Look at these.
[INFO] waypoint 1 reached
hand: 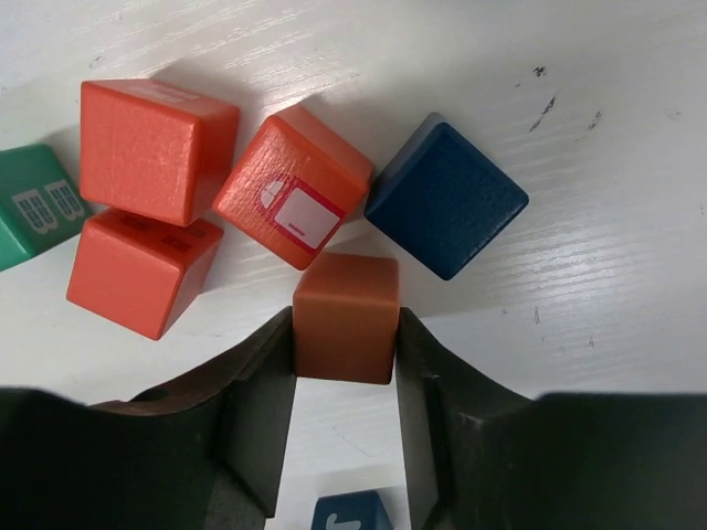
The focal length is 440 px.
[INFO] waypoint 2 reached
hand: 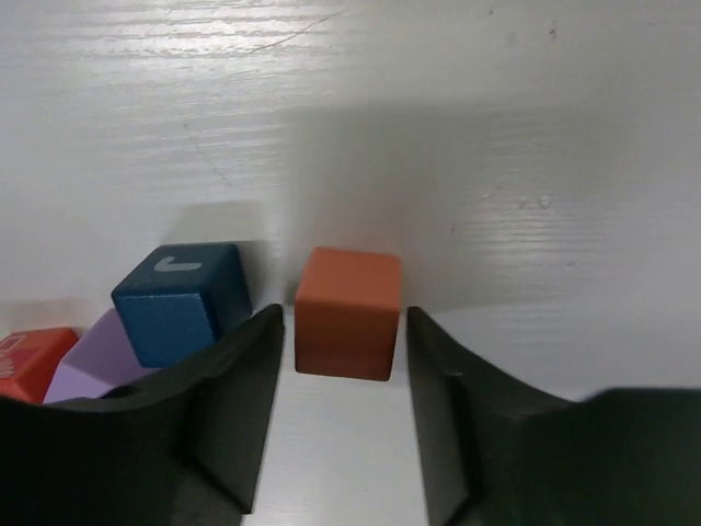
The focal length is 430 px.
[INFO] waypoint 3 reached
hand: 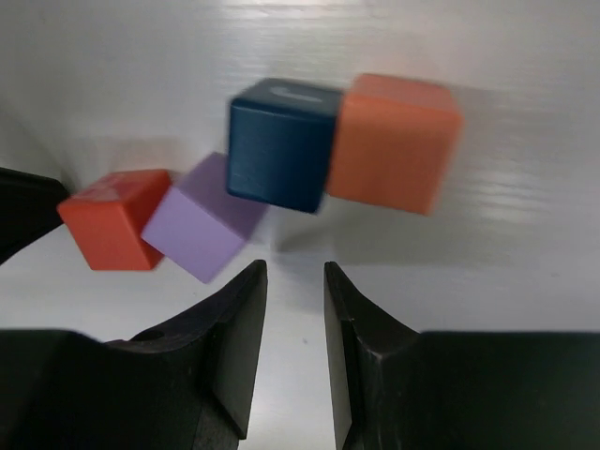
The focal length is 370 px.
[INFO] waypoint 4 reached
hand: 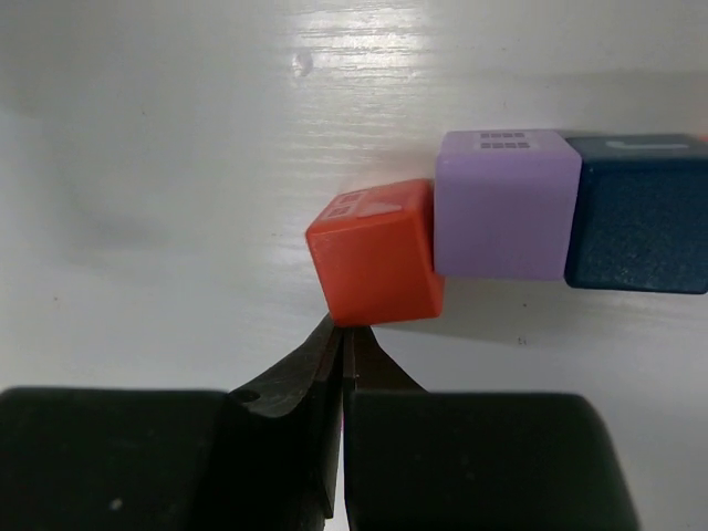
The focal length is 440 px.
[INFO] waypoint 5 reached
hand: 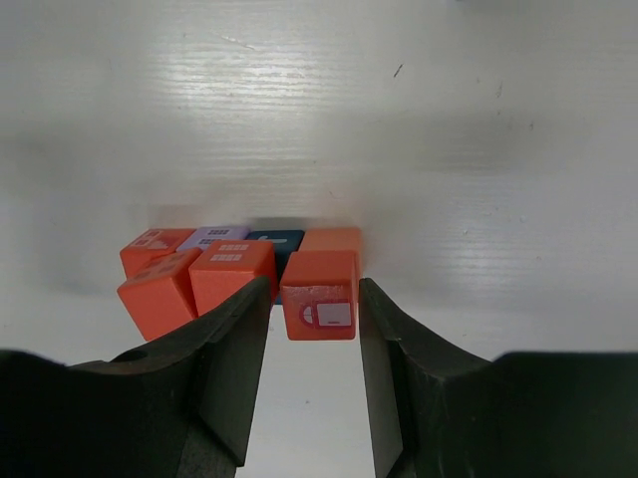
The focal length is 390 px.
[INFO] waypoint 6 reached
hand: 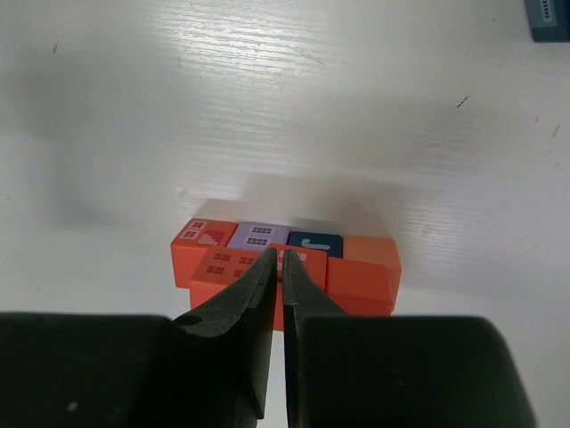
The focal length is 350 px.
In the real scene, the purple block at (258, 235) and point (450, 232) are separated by 106 mm, point to point.
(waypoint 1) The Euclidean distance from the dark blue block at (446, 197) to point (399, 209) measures 12 mm.
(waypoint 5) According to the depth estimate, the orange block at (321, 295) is 157 mm from the camera.
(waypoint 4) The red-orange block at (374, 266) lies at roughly 108 mm from the camera.
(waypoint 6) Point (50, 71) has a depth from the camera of 181 mm.
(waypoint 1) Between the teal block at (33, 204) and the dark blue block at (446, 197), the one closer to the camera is the dark blue block.
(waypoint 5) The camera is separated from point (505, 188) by 193 mm.
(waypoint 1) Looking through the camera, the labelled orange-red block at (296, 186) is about 103 mm away.
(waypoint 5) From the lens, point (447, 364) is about 69 mm away.
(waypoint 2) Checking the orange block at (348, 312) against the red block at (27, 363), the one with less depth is the orange block.
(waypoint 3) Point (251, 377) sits 110 mm from the camera.
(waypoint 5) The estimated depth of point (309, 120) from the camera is 189 mm.
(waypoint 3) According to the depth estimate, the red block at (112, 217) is 127 mm from the camera.
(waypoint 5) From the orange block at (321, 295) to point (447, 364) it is 92 mm.
